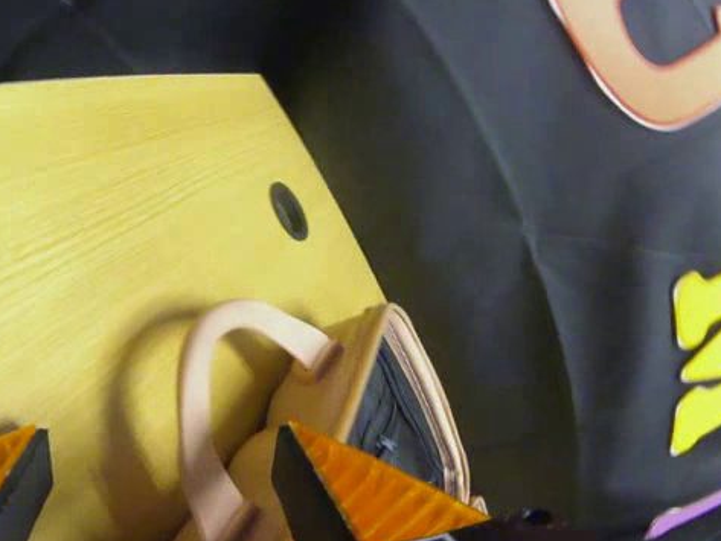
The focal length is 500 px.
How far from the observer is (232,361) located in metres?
0.22

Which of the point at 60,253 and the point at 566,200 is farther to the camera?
the point at 566,200

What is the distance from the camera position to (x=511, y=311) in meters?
0.54

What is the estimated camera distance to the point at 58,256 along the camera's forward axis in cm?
14.4

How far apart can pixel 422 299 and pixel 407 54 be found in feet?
0.96

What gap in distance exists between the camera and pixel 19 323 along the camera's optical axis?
0.396 feet

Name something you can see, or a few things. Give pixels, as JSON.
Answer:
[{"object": "suitcase handle", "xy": [197, 406]}]

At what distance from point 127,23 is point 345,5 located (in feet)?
0.80

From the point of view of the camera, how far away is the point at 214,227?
0.838ft

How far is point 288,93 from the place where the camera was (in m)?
0.46

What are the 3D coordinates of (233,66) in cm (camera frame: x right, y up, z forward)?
(-12.5, 25.3, 47.1)

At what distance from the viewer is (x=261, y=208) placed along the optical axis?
32.3 centimetres

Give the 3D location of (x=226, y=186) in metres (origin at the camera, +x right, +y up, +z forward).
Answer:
(-0.082, 0.059, 0.286)

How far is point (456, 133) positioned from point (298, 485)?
411 mm

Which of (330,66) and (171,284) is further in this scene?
(330,66)

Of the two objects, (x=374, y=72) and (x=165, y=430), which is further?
(x=374, y=72)

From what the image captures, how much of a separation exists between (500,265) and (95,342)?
0.44 metres

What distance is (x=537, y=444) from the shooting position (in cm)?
61.1
